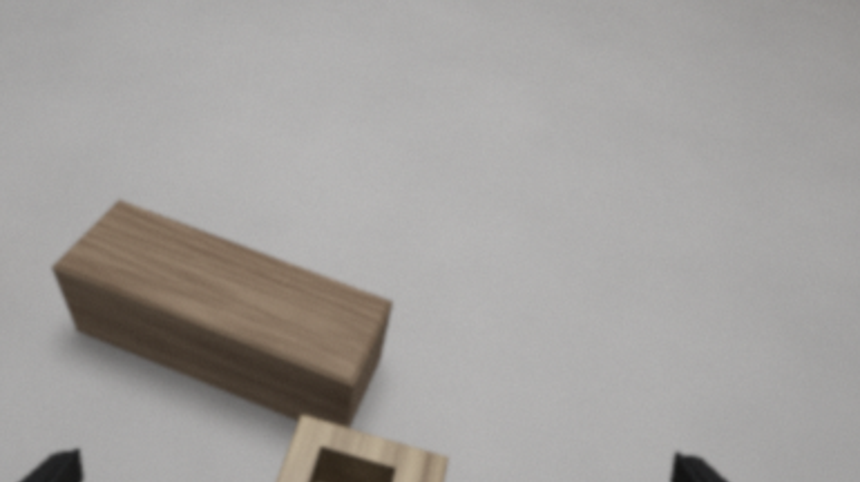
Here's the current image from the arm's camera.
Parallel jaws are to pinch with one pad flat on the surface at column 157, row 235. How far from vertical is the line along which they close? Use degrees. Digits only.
0

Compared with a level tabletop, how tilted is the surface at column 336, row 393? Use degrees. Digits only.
90

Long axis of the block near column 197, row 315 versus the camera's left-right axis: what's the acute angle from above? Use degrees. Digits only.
18

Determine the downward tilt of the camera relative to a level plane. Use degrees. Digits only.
47

